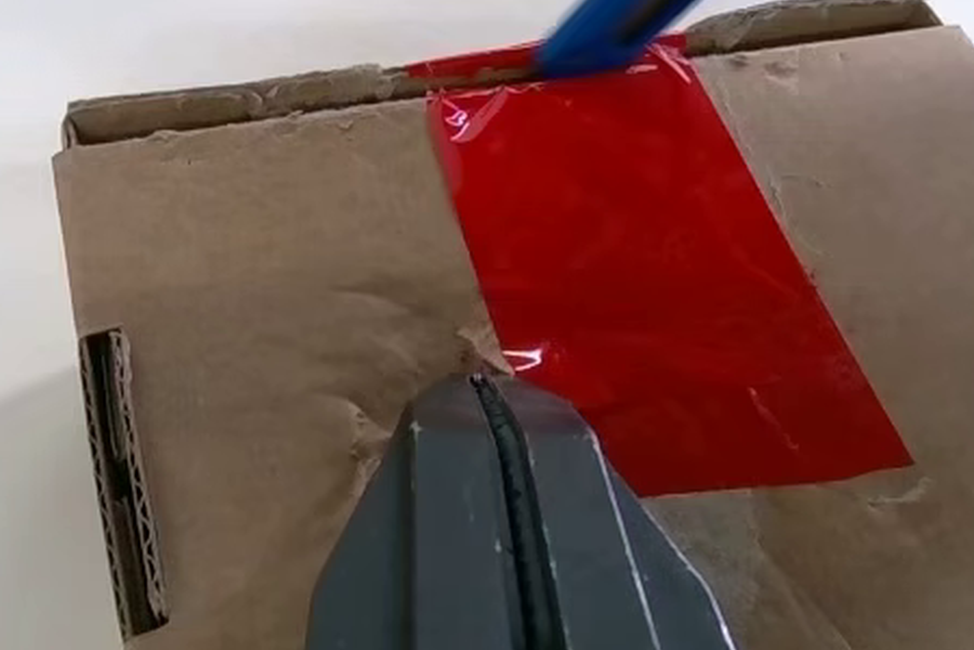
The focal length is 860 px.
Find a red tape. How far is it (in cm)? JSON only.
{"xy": [646, 284], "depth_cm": 11.7}
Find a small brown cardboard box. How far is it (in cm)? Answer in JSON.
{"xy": [275, 289], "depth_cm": 10.9}
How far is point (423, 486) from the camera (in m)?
0.074
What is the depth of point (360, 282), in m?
0.111
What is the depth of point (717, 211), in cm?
12.4
